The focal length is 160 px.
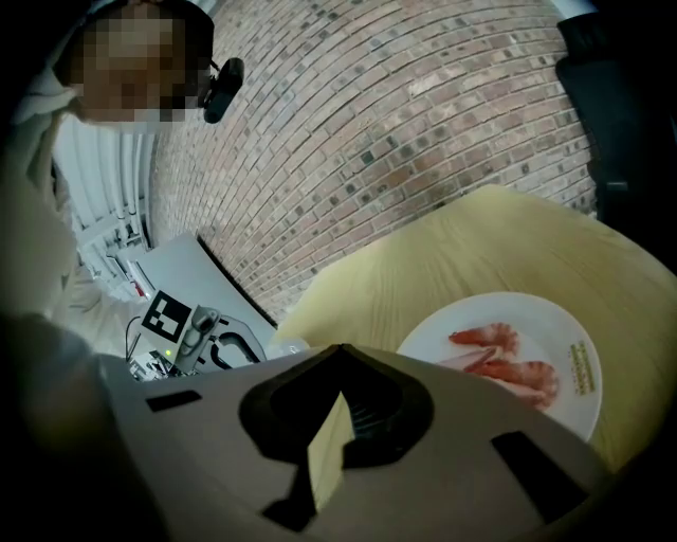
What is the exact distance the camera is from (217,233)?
1.016m

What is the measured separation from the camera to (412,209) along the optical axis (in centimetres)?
57.3

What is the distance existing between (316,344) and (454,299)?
0.677 ft

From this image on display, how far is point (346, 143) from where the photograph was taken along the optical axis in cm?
51.2

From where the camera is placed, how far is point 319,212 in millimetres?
701

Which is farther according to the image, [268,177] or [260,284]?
[260,284]

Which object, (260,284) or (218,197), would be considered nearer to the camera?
(218,197)

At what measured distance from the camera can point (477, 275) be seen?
0.494 ft

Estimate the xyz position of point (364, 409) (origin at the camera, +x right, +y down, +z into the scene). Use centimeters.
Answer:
(1.4, 8.3, 7.3)

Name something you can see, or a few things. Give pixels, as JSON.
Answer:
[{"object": "brick wall", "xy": [423, 116]}]

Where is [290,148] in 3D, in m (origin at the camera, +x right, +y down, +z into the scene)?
(-0.212, -0.496, 0.574)

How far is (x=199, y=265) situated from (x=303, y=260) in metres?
0.916

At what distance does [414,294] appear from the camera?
0.200 meters

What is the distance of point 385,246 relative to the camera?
40.7cm

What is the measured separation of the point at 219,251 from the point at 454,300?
1492 mm

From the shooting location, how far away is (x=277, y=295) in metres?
1.167

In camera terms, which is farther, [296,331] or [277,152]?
[277,152]

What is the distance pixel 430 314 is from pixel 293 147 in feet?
2.452
